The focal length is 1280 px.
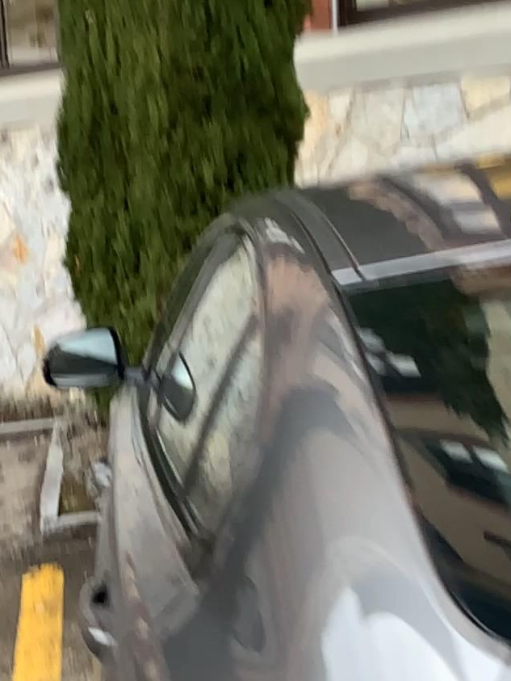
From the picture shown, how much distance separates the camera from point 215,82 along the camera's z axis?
4.94 meters

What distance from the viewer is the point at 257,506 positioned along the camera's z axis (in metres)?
1.19

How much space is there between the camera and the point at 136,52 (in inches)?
196

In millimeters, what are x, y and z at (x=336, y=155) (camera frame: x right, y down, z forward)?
(113, -261, 1831)

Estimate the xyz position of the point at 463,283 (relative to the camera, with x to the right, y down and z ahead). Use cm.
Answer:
(21, -6, 132)

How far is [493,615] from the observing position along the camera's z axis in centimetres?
87

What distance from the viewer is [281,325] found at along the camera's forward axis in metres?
1.47

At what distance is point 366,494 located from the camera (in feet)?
3.44

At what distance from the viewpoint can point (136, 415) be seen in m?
2.01

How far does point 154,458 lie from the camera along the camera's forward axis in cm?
174

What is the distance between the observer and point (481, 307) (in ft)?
4.19
